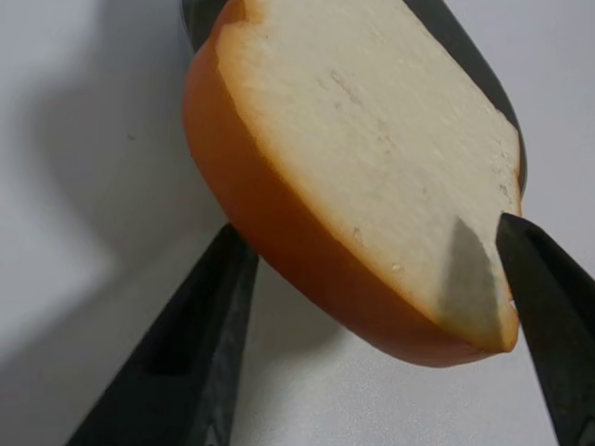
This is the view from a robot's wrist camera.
- viewer distance to the slice at (x=368, y=153) (m): 0.109
- the surface at (x=344, y=91) depth value (m): 0.115
- estimated depth of the surface at (x=57, y=239) (m): 0.113
- the surface at (x=81, y=372) z-depth (m): 0.106
- the slice at (x=368, y=153) → the surface at (x=57, y=239) length (m): 0.072
- the surface at (x=184, y=199) z distance from camera (m): 0.134
